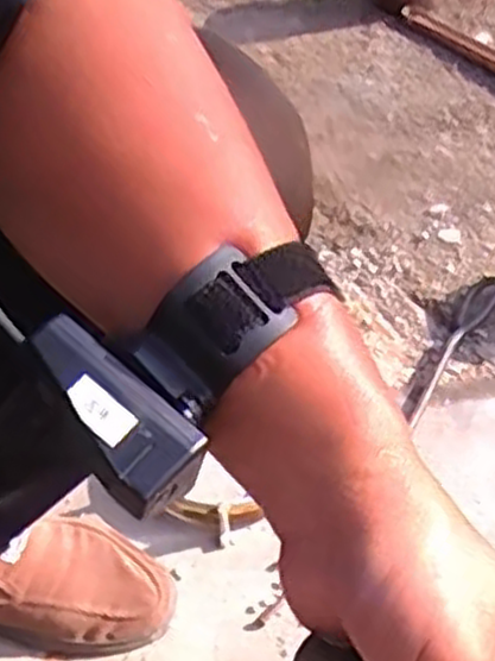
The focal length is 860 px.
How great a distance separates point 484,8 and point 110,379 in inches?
52.79

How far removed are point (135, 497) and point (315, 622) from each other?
85 millimetres

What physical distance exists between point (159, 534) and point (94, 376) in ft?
1.418

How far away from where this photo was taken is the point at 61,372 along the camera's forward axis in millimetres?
305

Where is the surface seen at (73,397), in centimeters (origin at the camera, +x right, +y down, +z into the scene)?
(-5.8, 2.4, 30.1)

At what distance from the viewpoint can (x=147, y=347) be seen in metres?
0.319

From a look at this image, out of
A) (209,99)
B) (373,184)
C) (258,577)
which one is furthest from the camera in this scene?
(373,184)

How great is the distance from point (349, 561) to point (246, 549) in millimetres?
420

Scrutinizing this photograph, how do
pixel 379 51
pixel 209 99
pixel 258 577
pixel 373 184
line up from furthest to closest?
1. pixel 379 51
2. pixel 373 184
3. pixel 258 577
4. pixel 209 99

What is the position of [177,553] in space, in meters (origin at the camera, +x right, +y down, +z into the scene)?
(-0.058, 0.183, 0.697)

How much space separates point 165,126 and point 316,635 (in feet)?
0.628

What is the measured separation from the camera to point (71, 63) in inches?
12.32

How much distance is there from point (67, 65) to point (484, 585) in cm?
22.5

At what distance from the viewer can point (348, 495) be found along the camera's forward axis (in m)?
0.289

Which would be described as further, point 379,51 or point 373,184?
point 379,51

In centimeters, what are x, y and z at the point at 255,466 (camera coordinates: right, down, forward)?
(0.3, 5.1, 32.2)

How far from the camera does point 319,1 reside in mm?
1519

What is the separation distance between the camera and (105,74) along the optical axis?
311 millimetres

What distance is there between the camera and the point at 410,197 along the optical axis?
1065mm

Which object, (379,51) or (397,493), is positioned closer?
(397,493)

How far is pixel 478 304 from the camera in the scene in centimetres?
89.2

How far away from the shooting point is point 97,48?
312mm

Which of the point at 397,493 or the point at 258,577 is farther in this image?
the point at 258,577
